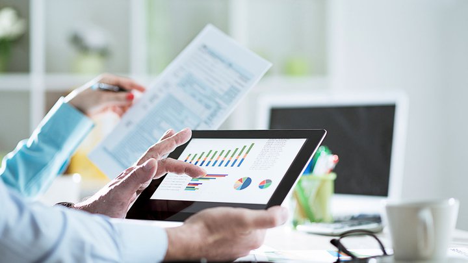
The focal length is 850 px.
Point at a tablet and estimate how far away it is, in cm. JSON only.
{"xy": [230, 173], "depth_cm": 106.0}
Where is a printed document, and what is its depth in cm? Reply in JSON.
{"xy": [184, 97], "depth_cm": 137.5}
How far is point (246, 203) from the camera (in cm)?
100.5
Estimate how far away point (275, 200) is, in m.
0.982
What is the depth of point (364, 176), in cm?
157.3
